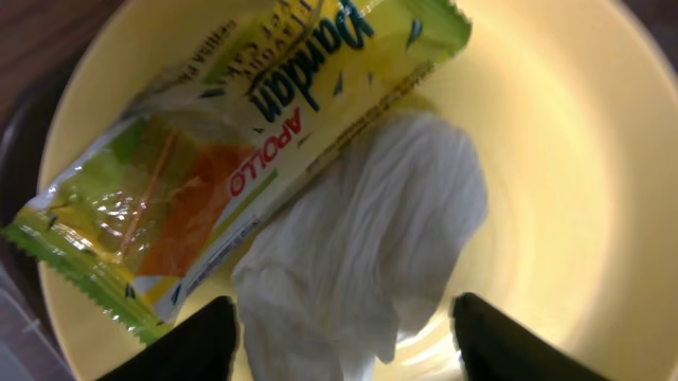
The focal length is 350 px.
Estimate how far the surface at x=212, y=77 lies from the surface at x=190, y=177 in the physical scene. 2.9 cm
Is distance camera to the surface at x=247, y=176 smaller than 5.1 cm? No
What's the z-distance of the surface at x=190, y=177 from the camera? 9.8 cm
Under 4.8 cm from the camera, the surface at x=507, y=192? No
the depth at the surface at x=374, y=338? 8.5 cm
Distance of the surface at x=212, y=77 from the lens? 9.1 cm
